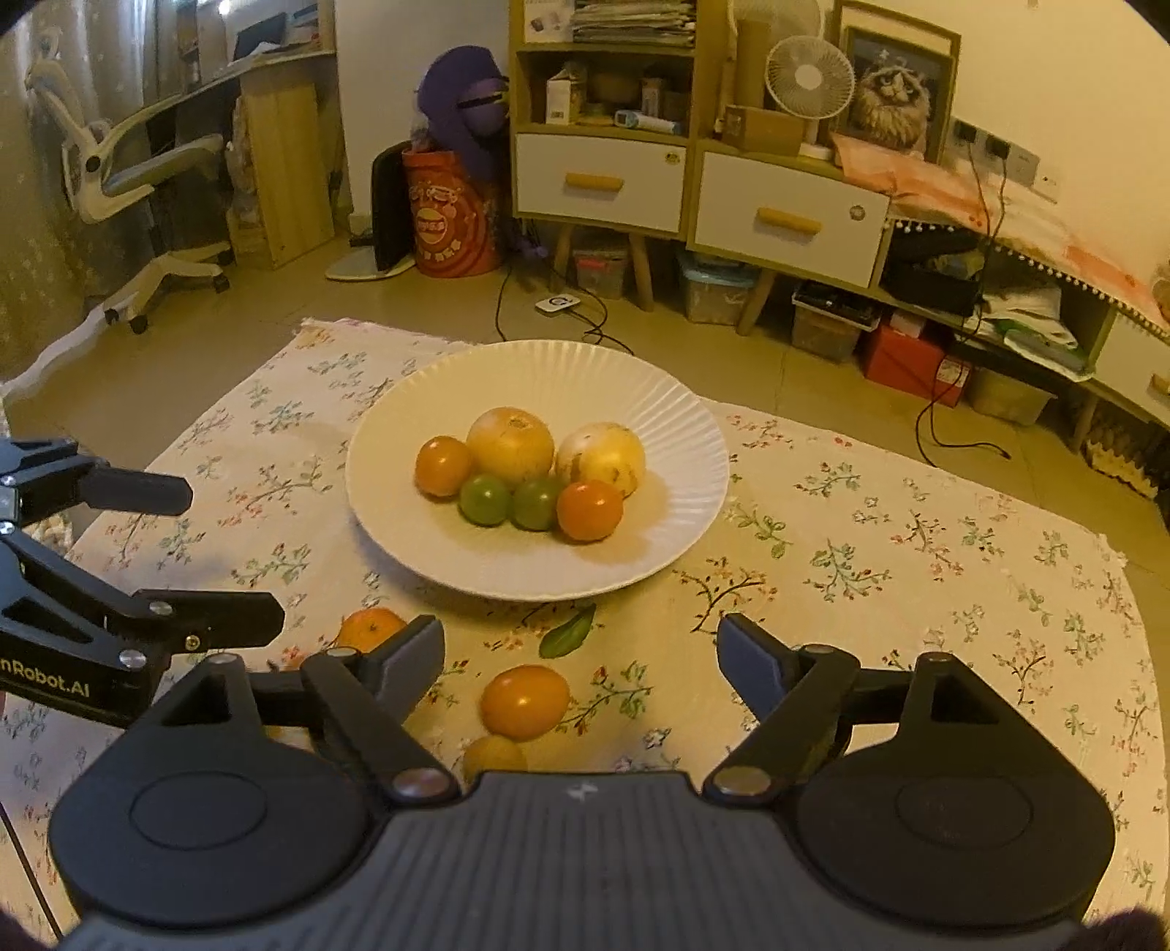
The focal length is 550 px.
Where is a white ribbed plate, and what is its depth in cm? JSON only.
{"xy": [575, 384], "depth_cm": 35.7}
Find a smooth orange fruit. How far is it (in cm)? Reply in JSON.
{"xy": [591, 506], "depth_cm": 26.0}
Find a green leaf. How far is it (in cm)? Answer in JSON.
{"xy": [570, 635], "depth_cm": 25.8}
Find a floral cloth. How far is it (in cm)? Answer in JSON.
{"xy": [855, 546], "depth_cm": 29.3}
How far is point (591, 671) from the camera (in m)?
0.245
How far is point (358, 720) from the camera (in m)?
0.065
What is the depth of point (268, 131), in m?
1.168
